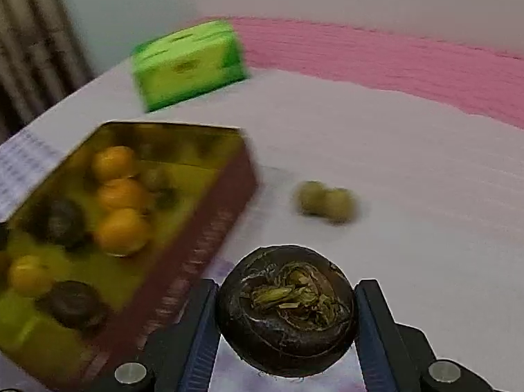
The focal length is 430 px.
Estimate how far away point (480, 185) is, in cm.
30.6
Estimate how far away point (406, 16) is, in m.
0.517
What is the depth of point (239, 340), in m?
0.104
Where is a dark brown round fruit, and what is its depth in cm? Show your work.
Location: (286, 310)
Endpoints: (239, 262), (336, 360)
Apparent size = √((336 − 239)² + (360 − 262)²) = 138 px
True size ≈ 3.6 cm
Depth = focal length × true size ÷ apparent size = 430 × 3.6 ÷ 138 = 11.2 cm
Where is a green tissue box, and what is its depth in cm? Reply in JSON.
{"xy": [194, 61], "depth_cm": 47.8}
